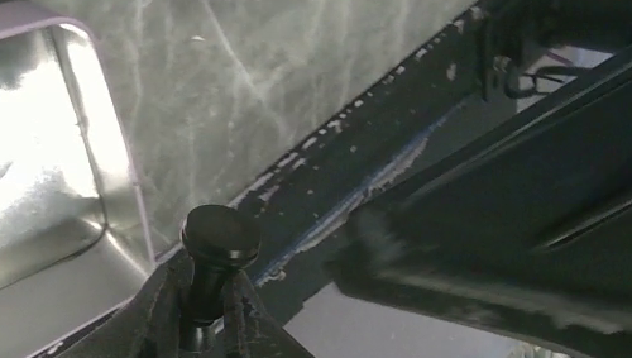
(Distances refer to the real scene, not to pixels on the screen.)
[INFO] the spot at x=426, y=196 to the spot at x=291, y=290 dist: 25.5 cm
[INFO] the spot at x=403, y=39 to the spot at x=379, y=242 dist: 26.3 cm
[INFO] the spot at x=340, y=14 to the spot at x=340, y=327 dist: 23.1 cm
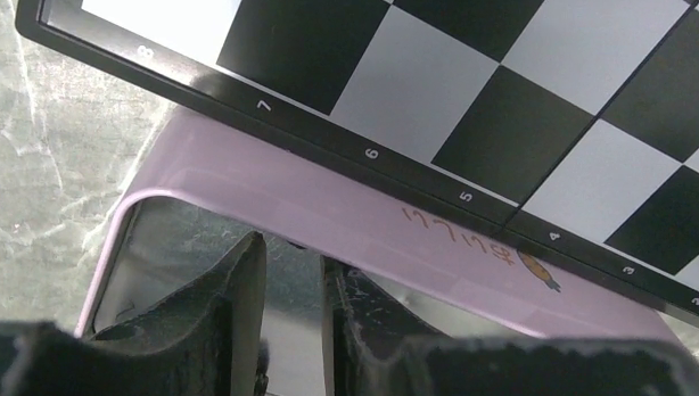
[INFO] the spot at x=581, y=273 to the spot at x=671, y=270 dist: 2.9 cm
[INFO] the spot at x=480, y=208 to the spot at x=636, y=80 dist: 5.1 cm
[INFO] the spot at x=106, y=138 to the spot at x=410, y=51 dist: 9.4 cm
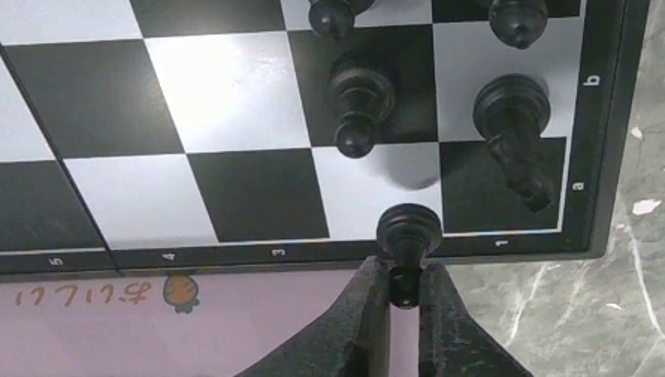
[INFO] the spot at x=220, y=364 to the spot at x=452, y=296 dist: 8.5 cm
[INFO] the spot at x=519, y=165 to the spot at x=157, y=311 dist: 11.2 cm
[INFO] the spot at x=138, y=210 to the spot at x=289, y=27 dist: 7.2 cm
